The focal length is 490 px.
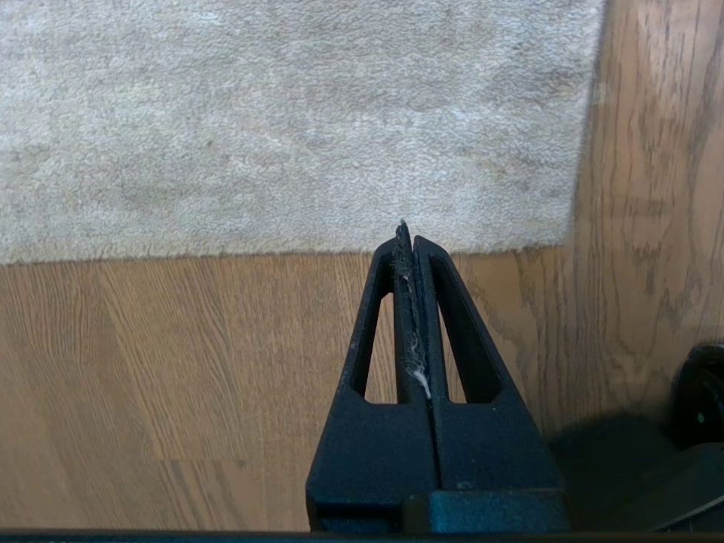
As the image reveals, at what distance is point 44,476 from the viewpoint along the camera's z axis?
2.145 feet

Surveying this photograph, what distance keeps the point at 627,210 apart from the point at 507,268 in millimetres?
124

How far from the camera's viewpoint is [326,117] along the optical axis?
0.44 m

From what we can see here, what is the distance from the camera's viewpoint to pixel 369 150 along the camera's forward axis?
1.457 feet

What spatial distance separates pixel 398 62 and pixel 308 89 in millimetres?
81

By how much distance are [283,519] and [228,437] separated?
5.81 inches

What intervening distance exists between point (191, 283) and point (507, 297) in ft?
1.09

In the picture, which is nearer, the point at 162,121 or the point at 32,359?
the point at 162,121

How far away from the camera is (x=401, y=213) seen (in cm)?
45.8

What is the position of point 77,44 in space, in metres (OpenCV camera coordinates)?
(-0.247, -0.198, 0.427)

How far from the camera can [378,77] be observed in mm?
421

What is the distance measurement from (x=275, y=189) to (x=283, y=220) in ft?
0.10

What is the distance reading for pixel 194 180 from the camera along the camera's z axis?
46.8 cm

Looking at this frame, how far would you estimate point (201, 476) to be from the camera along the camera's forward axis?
2.070 feet

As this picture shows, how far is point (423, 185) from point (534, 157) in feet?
0.33

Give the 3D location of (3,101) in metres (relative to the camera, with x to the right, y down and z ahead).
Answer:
(-0.330, -0.156, 0.452)

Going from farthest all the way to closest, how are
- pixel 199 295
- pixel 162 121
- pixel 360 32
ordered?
1. pixel 199 295
2. pixel 162 121
3. pixel 360 32

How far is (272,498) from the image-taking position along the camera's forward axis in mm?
636

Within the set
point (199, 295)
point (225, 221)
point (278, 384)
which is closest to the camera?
point (225, 221)

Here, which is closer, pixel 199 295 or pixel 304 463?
pixel 199 295

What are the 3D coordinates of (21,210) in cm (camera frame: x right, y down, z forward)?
(-34.4, -6.2, 49.5)

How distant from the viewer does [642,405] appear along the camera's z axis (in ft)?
1.81

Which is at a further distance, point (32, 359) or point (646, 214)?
point (32, 359)
